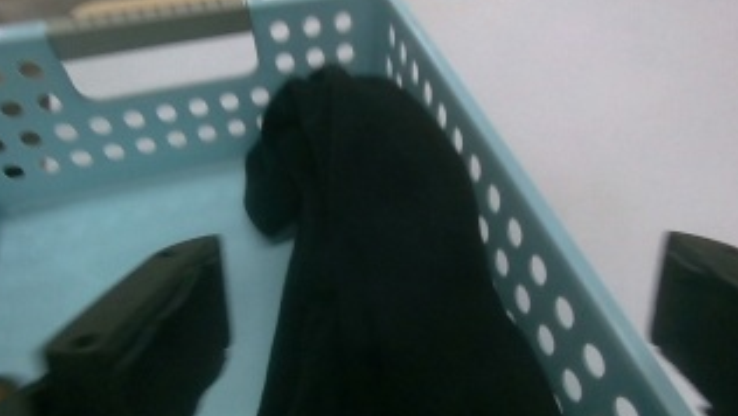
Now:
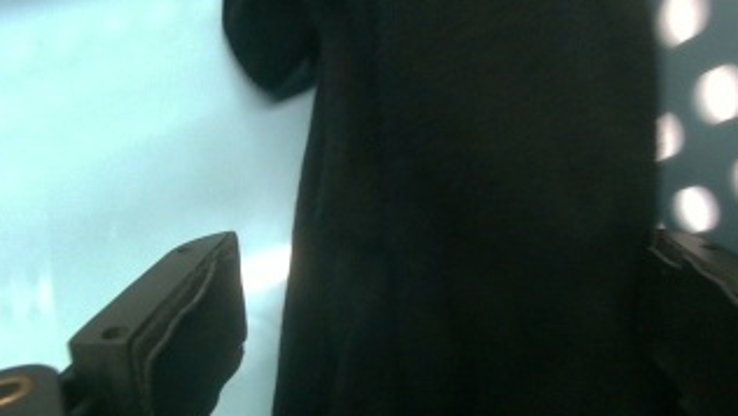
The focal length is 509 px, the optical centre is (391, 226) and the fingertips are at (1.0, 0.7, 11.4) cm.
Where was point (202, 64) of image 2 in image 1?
[228, 224]
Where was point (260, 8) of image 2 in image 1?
[269, 187]
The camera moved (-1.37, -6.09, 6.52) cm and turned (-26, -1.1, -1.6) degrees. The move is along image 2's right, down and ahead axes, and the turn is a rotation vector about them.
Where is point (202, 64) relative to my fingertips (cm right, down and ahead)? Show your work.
In image 1: (228, 224)
Lens distortion: small
With the camera's turn undone = (228, 224) rotated by (26, 1.1, 1.6) degrees = (224, -29)
Parallax in y = -29 - 64 = -93 px
Pixels from centre = -29 - 226 = -255 px
Depth = (focal length · move down - pixels from centre · move ahead) / parallax = (509 · (-6.09) - (-255) · 6.52) / (-93) = (-3099.81 - (-1662.6)) / (-93) = -1437.21 / (-93) = 15.5 cm
Right of the camera = (x - centre x) · depth / focal length = (202 - 391) · 15.5 / 509 = -5.8 cm
Down from the camera = (y - centre y) · depth / focal length = (64 - 226) · 15.5 / 509 = -4.9 cm
Offset = (right, down, depth) - fingertips = (-5.8, -4.9, 15.5) - (1.0, 0.7, 11.4) = (-6.8, -5.6, 4.1) cm
Between the fingers? no
